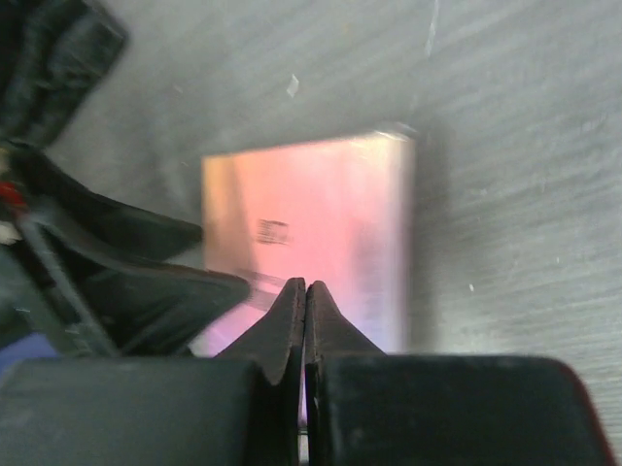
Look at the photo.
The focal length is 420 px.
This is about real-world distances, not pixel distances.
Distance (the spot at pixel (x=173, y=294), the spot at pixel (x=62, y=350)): 56 millimetres
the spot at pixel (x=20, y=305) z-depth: 186 millimetres
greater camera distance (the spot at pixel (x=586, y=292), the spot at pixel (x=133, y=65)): the spot at pixel (x=133, y=65)
